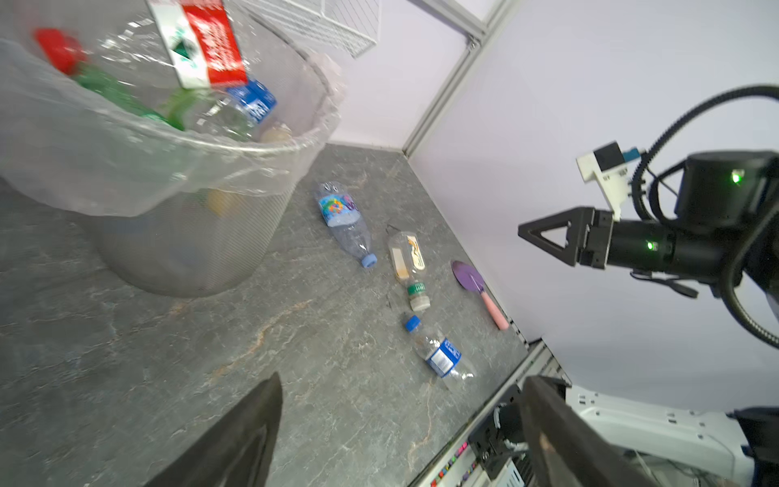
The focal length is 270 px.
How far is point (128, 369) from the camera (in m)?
0.315
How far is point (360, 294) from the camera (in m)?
0.540
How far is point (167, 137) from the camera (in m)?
0.185
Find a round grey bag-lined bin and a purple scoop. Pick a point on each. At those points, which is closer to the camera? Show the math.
Round grey bag-lined bin: at (201, 212), depth: about 26.9 cm
Purple scoop: at (469, 278), depth: about 71.4 cm
Compare the depths: 26.9 < 71.4
Closer to the camera: round grey bag-lined bin
